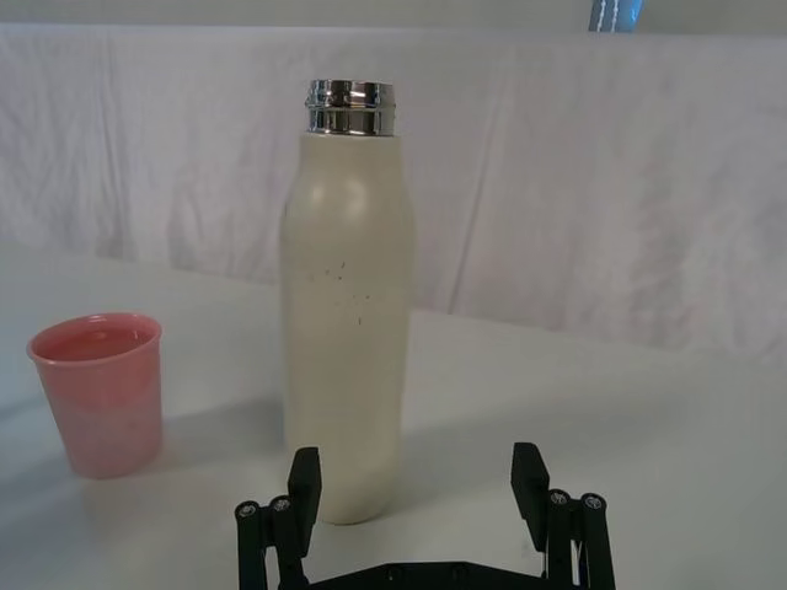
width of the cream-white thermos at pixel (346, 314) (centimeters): 6.3
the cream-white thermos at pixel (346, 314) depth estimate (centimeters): 22.0
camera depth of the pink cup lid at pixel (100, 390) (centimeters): 26.1
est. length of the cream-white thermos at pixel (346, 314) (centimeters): 22.4
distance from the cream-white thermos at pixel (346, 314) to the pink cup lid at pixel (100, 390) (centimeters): 15.1
